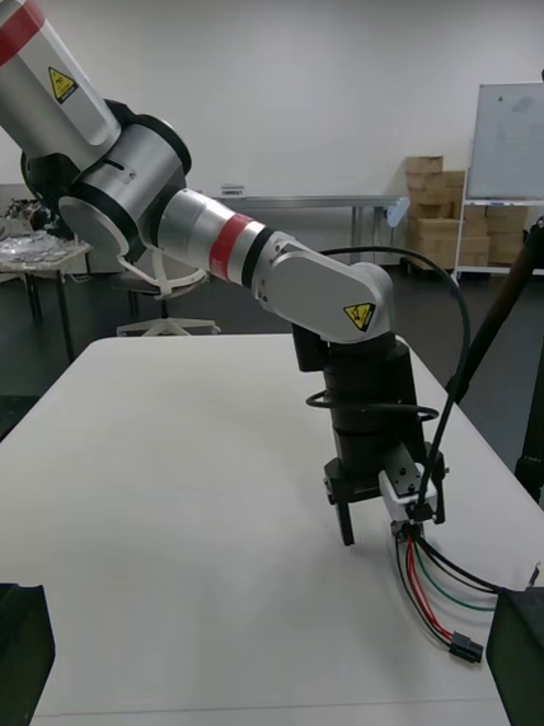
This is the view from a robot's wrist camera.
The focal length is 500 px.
From the camera's point of view, is the surface at (286, 59) more than 3 m away? Write 1 for yes and 0 for no.
1
Estimate how far from the lens the surface at (285, 198) is.
5.27 m
Measure the surface at (286, 59) to the surface at (52, 582), straight line.
5.58 m
Camera-wise, the surface at (83, 712) or the surface at (206, 511), which is closer?
the surface at (83, 712)
Which is closer: the surface at (247, 117), the surface at (52, 582)?
the surface at (52, 582)
Give the depth of the surface at (437, 32) relative to the camera.
4.92 m
Let me check the distance from the surface at (247, 117) to the surface at (83, 712).
5.54 m
